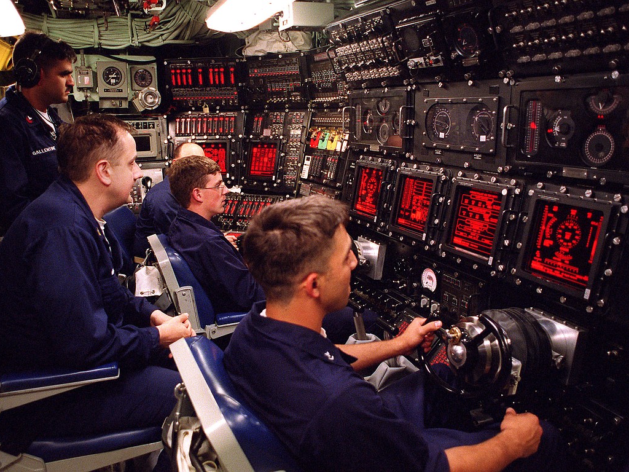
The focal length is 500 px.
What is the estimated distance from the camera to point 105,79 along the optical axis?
5.14 meters

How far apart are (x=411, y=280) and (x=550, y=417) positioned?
3.59 ft

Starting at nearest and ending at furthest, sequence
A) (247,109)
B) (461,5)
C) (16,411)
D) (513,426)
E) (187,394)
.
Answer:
(187,394) < (513,426) < (16,411) < (461,5) < (247,109)

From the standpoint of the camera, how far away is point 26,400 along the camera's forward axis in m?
1.70

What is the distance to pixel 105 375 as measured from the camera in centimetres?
176

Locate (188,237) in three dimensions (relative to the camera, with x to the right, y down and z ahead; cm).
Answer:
(-69, 1, 272)

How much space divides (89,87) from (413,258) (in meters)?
3.97

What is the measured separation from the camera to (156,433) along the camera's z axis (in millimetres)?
1866

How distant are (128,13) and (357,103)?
3082mm

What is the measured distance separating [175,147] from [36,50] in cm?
269

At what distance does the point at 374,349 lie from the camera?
189 cm

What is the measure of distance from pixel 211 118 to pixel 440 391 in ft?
13.9

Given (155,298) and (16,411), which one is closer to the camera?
(16,411)

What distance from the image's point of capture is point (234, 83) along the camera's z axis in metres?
5.05

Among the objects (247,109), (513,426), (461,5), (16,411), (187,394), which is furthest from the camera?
(247,109)

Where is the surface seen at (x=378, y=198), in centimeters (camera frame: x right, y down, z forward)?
(41, -24, 321)

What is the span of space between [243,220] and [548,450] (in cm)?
382

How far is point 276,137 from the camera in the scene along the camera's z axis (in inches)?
193

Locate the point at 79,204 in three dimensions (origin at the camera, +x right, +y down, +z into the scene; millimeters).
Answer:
(-906, -120, 1926)

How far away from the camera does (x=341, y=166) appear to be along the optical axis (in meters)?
3.87

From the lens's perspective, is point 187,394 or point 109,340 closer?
point 187,394

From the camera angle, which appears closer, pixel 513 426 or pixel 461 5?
pixel 513 426

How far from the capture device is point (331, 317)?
3.00 metres
